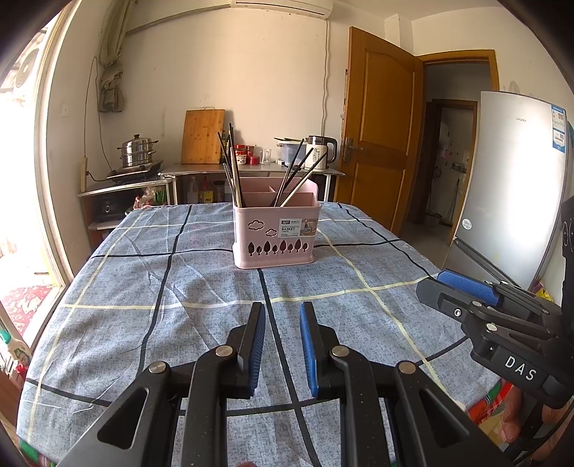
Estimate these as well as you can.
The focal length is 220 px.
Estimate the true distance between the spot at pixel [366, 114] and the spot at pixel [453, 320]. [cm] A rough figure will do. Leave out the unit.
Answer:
157
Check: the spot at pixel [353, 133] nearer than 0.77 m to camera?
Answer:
No
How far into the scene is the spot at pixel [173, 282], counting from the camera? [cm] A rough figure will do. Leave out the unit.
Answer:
32
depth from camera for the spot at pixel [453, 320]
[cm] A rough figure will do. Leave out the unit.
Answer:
27
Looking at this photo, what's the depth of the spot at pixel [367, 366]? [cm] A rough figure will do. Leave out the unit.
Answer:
7
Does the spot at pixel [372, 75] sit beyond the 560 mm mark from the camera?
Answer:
Yes
